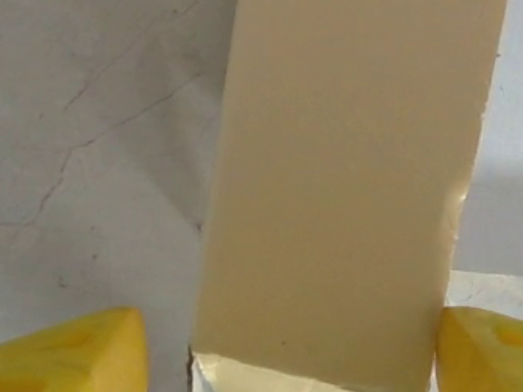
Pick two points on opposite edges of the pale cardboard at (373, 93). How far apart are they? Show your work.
Real size: about 3.7 cm
Opposite edges: (230, 70), (483, 112)
Size in the image = sqrt((483 - 230)^2 + (112 - 70)^2) = 256 px
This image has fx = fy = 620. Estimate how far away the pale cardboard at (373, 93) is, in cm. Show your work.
Depth = focal length * real size / size in the image = 620 * 3.7 / 256 = 9.0 cm
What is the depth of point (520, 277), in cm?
26.9
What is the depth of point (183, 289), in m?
0.25
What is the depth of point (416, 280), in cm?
9.0
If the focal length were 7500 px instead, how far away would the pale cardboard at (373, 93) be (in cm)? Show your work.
Depth = focal length * real size / size in the image = 7500 * 3.7 / 256 = 108.4 cm
